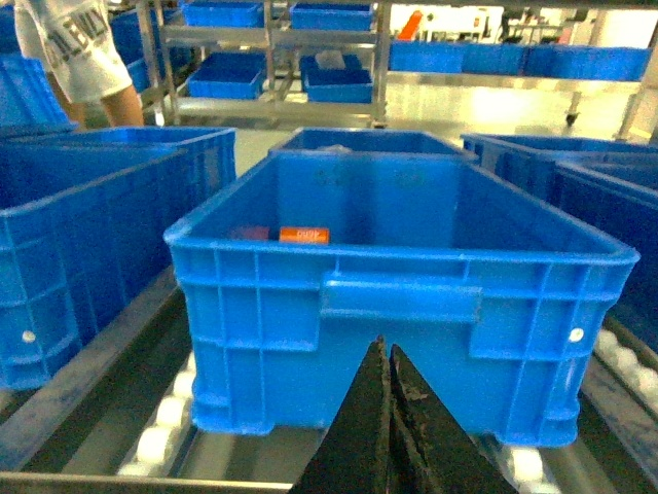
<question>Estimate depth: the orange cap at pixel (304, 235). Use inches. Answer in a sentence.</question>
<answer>Looking through the camera, the orange cap at pixel (304, 235) is about 24.2 in away.</answer>
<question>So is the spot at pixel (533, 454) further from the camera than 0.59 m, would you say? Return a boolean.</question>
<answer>False</answer>
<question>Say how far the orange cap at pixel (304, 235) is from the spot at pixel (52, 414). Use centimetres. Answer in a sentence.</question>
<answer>The straight-line distance between the orange cap at pixel (304, 235) and the spot at pixel (52, 414) is 37.7 cm.</answer>
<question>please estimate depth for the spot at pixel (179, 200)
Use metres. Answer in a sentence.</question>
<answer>The spot at pixel (179, 200) lies at roughly 0.672 m from the camera.</answer>
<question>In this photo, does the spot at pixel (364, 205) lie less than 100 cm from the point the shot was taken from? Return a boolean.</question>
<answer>True</answer>
